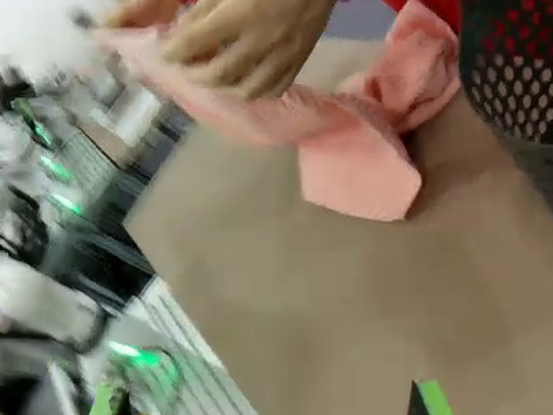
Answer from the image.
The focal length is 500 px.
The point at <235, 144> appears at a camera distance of 40.3 inches.
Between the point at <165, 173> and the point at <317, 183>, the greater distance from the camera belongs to the point at <165, 173>.
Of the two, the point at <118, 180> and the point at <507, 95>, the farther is the point at <118, 180>.
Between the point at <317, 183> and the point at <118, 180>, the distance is 57.1 inches.
